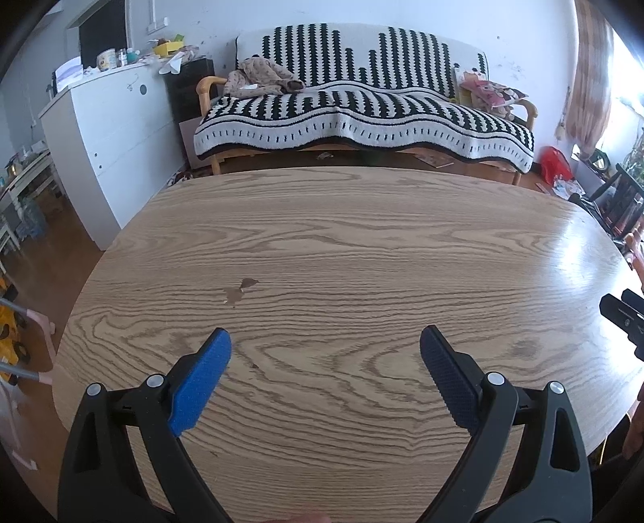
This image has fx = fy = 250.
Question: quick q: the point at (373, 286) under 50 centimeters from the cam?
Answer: yes

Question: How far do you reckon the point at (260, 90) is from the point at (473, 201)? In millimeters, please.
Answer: approximately 1060 millimeters

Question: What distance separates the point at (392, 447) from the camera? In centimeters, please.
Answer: approximately 14.6 centimeters

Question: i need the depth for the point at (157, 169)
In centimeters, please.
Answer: approximately 115.8 centimeters

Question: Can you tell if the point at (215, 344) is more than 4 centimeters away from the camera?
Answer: yes

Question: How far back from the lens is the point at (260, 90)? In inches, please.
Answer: approximately 37.0 inches

